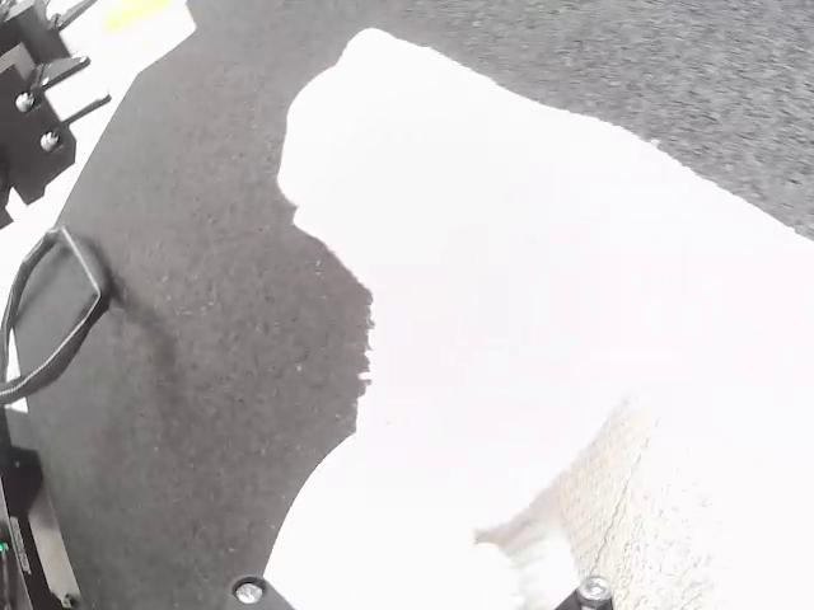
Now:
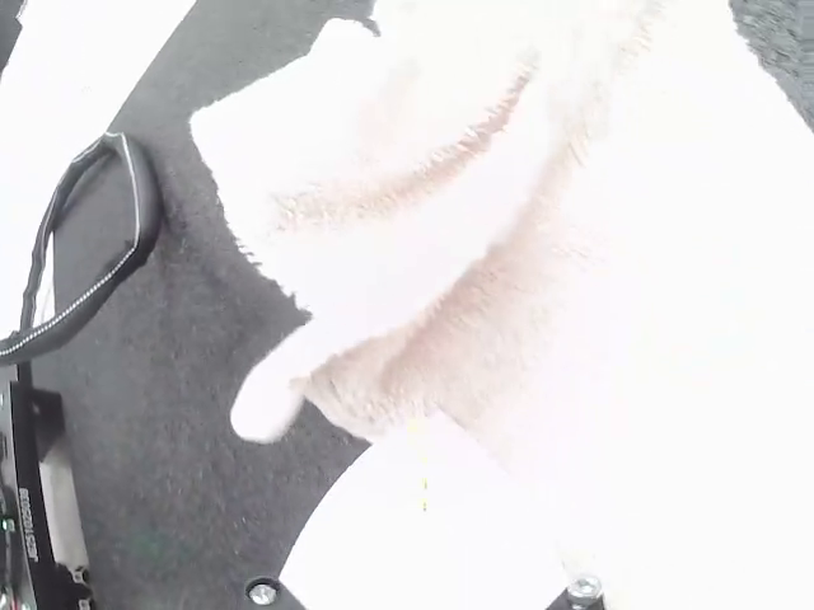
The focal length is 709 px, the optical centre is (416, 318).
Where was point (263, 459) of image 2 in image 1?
[201, 415]
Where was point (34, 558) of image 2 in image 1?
[28, 571]
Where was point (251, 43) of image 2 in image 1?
[159, 138]
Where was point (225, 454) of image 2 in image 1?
[173, 425]
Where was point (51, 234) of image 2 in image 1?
[11, 330]
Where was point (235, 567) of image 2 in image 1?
[190, 508]
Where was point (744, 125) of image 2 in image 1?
[473, 86]
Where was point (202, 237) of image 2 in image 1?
[139, 282]
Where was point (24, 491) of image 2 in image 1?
[14, 519]
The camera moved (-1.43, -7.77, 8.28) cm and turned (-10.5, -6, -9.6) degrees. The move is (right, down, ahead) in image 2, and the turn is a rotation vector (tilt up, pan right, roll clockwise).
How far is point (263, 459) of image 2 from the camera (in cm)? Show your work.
In image 1: (201, 415)
Lens distortion: too large to triangulate
Depth by eye ≈ 24.1 cm
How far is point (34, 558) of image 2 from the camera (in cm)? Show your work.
In image 1: (28, 571)
Lens distortion: too large to triangulate
Depth by eye ≈ 30.4 cm
